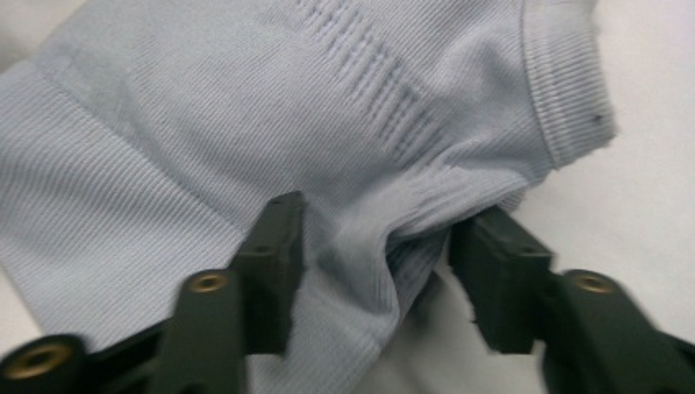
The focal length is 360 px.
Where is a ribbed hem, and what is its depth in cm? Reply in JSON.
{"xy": [563, 68], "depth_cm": 7.9}
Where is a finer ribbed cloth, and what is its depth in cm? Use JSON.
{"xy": [192, 107], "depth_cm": 11.3}
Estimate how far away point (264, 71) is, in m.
0.11
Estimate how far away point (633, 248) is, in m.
0.12
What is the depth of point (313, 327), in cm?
8.9
